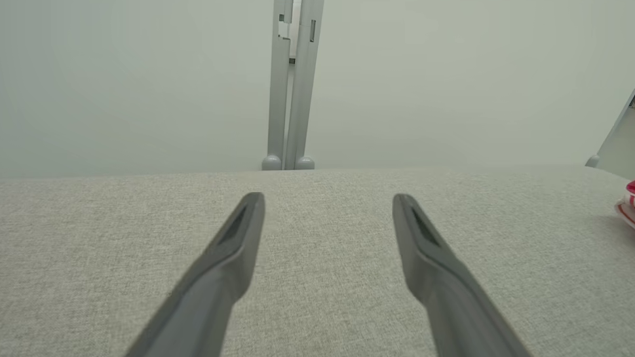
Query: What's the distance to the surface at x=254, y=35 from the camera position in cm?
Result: 54.9 cm or so.
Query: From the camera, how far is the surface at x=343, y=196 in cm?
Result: 31.8 cm from the camera.
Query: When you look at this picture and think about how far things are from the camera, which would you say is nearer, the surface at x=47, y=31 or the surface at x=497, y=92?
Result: Looks like the surface at x=47, y=31.
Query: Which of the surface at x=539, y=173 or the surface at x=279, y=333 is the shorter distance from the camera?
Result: That's the surface at x=279, y=333.
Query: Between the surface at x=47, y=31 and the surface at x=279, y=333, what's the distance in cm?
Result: Estimated: 56.4 cm.
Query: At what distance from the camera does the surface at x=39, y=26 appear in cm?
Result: Depth: 45.7 cm.
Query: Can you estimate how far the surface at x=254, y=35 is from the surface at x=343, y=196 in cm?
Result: Somewhere around 37.3 cm.
